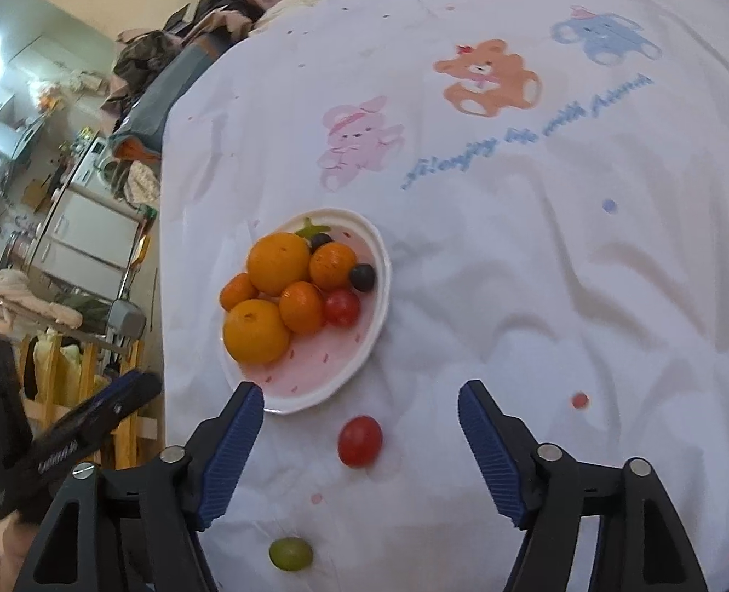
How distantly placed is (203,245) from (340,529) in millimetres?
383

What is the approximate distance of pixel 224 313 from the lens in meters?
0.352

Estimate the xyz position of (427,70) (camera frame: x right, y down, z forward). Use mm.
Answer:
(75, -268, 333)

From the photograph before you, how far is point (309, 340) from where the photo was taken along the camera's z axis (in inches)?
11.91

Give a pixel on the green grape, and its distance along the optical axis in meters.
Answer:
[291, 553], 0.193 meters

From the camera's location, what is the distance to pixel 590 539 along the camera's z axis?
0.118 meters

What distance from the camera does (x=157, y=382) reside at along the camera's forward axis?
0.193 meters

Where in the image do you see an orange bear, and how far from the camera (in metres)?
(486, 76), 0.283 metres

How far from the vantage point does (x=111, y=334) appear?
1.795 m

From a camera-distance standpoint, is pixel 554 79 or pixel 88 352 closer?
pixel 554 79

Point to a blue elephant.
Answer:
[601,36]

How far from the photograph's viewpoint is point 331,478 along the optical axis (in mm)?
231

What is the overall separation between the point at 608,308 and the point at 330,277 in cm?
21.3

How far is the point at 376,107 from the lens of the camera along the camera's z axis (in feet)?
1.189

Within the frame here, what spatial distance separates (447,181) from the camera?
27.0 cm

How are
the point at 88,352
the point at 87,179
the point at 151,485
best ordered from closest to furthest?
the point at 151,485 < the point at 88,352 < the point at 87,179

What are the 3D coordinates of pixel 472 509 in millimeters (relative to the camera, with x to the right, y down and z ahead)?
(65, 127, 165)

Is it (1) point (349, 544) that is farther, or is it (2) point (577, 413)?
(1) point (349, 544)

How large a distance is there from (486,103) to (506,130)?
0.046 meters

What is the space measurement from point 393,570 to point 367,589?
28mm

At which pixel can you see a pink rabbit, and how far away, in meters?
(357, 140), 0.358 meters
